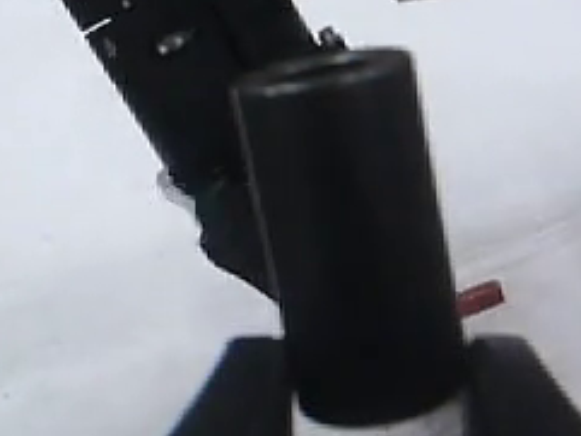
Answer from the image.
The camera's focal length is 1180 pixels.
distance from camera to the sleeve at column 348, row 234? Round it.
It's about 11 centimeters away.
